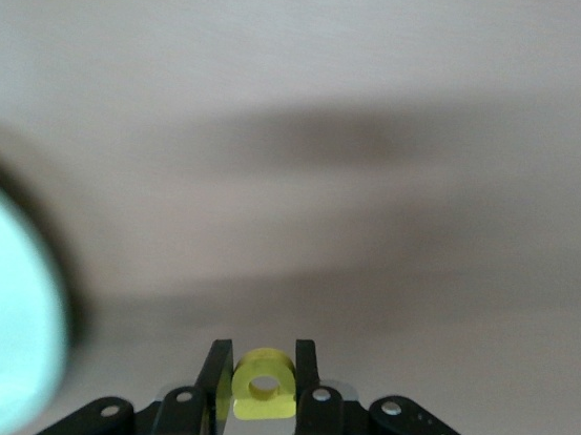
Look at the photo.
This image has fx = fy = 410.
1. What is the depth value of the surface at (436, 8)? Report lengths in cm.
The depth is 17.2 cm.
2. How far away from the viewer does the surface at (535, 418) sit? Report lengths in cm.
Its depth is about 23.6 cm.
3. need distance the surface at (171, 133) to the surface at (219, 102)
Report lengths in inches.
It's about 1.1 in.
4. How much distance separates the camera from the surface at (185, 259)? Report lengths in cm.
The depth is 22.2 cm.
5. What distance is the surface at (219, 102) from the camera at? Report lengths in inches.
Roughly 7.6 in from the viewpoint.
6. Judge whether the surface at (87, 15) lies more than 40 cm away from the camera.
No
